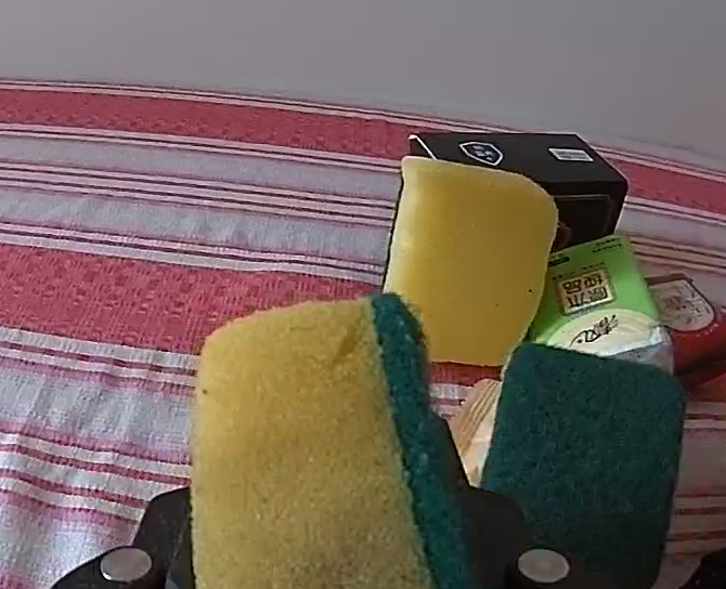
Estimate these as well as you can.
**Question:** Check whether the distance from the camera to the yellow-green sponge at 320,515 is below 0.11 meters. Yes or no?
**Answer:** yes

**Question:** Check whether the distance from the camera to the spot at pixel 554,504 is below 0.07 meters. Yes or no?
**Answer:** no

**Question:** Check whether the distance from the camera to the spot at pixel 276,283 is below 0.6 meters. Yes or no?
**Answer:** yes

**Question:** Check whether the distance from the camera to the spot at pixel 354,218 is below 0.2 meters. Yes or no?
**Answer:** no

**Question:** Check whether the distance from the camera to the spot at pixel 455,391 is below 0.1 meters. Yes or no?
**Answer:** no

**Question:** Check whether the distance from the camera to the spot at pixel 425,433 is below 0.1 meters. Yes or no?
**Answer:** yes

